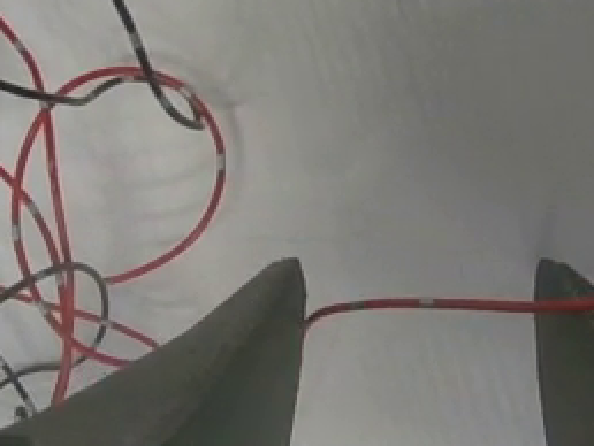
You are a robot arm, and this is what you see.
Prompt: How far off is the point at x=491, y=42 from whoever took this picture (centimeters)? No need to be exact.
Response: It's 15 cm away.

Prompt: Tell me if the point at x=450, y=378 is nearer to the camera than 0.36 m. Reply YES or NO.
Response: YES

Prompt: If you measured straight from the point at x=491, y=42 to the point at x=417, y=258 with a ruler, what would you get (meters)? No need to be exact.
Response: Best guess: 0.04 m.

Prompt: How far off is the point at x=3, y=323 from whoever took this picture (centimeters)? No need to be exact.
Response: That's 24 cm.

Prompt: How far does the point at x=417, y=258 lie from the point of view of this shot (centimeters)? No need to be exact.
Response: It's roughly 17 cm from the lens.

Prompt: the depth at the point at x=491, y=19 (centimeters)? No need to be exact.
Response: Estimated at 15 cm.

